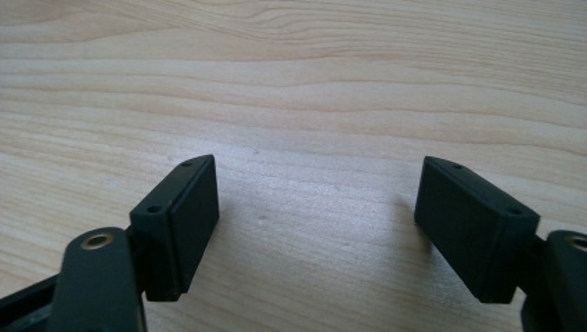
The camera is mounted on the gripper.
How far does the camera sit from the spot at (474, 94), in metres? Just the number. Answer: 0.129
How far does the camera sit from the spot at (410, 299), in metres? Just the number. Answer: 0.090
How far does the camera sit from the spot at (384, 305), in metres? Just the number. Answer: 0.089
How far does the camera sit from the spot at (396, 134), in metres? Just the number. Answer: 0.119
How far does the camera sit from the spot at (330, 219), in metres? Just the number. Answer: 0.102
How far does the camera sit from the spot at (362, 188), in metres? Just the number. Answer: 0.108
